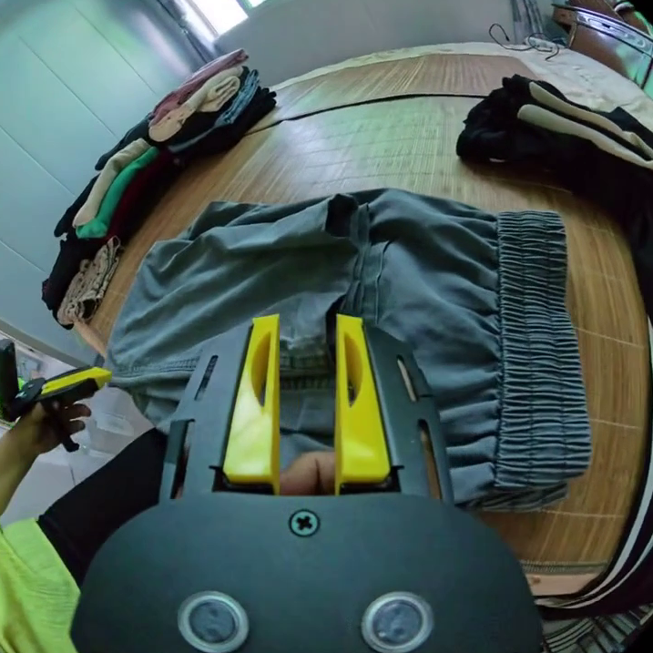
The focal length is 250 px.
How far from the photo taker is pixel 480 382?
0.144m

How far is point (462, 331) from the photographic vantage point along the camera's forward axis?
15.9 centimetres

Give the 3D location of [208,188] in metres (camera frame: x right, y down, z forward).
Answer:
(-0.325, -0.388, 0.603)

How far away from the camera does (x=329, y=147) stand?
0.449 meters

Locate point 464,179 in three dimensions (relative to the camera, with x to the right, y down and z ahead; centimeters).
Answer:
(18.8, -19.7, 28.5)

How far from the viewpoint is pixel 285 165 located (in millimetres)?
479

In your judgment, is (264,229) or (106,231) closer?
(264,229)

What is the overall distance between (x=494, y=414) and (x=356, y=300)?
0.137 m

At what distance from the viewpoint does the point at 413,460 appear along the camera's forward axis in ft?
0.204

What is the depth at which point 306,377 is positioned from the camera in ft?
0.674

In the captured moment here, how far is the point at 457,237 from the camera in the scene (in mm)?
191

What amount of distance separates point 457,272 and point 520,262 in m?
0.054

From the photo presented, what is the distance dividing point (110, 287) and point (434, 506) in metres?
0.889

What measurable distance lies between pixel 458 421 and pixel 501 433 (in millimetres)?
28

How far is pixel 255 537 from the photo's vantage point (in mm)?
40

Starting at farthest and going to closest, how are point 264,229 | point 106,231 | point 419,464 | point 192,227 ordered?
point 106,231
point 192,227
point 264,229
point 419,464

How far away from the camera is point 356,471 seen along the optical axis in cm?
6.0

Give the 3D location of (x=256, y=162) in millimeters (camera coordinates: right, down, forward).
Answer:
(-172, -415, 553)

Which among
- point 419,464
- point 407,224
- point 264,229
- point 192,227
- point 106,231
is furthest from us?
point 106,231

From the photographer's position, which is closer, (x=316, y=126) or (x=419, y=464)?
(x=419, y=464)

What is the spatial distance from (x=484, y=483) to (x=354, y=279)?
0.184 meters

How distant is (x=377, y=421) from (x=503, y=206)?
315 mm
